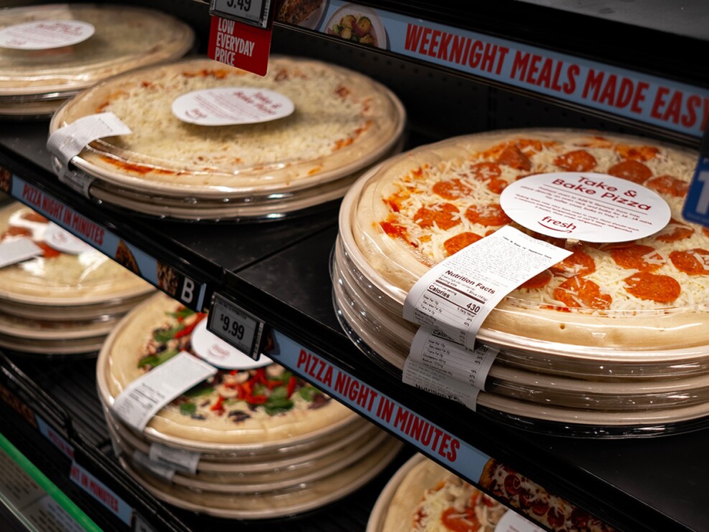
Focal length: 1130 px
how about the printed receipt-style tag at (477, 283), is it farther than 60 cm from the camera yes
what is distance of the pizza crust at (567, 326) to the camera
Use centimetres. 85.5 cm
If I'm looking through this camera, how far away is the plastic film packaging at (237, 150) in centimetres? 124.2 cm
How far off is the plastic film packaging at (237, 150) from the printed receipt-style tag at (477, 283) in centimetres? 46.1 cm
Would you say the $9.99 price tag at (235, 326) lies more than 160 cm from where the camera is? no
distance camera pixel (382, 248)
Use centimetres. 95.3 cm
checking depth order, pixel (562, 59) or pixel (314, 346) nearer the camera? pixel (562, 59)
